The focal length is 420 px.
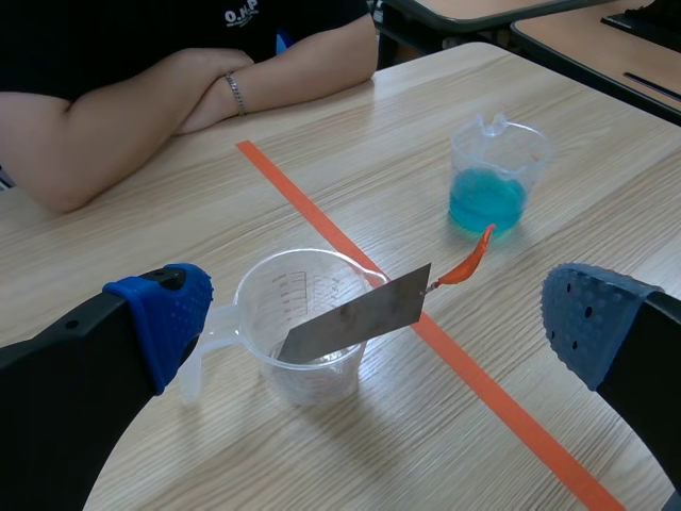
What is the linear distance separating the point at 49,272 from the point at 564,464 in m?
0.463

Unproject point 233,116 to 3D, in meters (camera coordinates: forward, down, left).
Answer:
(0.575, -0.204, 0.153)

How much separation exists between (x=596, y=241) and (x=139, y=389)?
0.468m

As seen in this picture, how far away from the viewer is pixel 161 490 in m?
0.273

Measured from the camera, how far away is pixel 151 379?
93 millimetres

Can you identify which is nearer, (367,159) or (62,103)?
(62,103)

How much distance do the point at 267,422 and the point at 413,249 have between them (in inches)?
8.47

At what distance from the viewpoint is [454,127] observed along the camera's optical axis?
1.891 feet

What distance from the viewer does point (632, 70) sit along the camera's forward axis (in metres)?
0.709

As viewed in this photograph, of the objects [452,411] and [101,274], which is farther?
[101,274]

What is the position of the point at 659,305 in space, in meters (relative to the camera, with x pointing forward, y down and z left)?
(0.077, 0.008, -0.058)

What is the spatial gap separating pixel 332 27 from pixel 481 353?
498mm

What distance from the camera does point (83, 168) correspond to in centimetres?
41.9

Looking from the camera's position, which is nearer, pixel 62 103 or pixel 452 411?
pixel 452 411

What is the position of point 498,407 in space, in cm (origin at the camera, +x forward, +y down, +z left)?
(31.6, 10.8, -11.7)

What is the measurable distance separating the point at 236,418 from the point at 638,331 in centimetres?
28.2

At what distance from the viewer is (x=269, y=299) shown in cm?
30.8

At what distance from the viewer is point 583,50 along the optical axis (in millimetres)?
761

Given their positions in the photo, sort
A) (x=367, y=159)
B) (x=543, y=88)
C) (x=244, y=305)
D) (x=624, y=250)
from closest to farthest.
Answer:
(x=244, y=305)
(x=624, y=250)
(x=367, y=159)
(x=543, y=88)

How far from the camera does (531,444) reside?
29.8 cm

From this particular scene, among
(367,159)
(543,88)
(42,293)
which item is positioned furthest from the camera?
(543,88)

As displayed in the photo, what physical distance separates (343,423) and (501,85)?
598 millimetres

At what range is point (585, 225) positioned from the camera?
45.3cm
